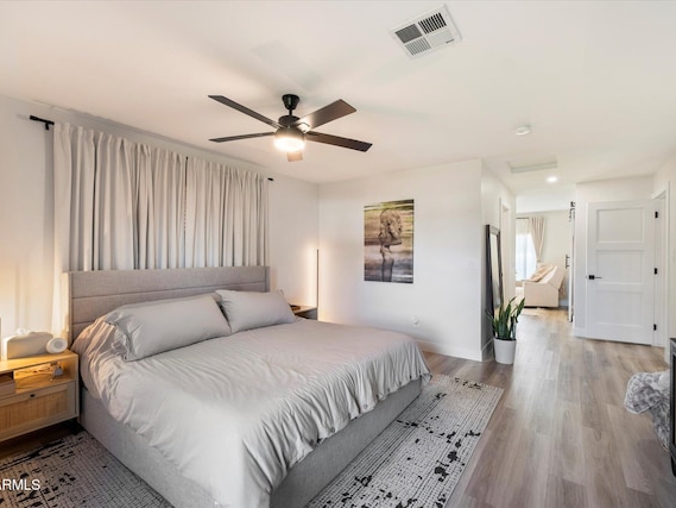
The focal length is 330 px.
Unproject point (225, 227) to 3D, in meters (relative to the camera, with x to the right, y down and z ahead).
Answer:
(-1.33, -0.31, 3.82)

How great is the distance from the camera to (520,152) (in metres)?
3.74

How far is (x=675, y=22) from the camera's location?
1.63m

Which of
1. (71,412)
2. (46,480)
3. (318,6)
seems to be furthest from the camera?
(71,412)

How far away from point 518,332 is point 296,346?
4.60 metres

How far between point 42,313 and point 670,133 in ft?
19.0

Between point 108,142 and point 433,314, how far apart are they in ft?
13.3

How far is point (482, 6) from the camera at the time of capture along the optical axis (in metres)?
1.53

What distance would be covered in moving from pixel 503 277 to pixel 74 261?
561cm

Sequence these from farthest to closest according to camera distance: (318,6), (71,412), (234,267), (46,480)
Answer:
1. (234,267)
2. (71,412)
3. (46,480)
4. (318,6)

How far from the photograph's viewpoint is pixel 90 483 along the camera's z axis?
1.88 m

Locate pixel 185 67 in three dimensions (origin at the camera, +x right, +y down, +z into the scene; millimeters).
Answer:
(-960, -1175, 2045)

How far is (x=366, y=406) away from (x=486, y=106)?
7.85 feet

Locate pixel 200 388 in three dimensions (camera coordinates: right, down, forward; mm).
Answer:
(-730, 709, 1718)

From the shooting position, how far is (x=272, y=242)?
4.60 metres

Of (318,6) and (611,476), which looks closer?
(318,6)

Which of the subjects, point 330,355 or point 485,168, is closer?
point 330,355

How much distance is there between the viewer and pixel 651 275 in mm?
4706

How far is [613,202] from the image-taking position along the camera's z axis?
4948 mm

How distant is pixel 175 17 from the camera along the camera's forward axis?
1.62 meters

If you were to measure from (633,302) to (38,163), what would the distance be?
724 cm

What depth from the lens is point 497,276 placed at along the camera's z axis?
4790mm

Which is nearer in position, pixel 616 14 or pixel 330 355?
pixel 616 14
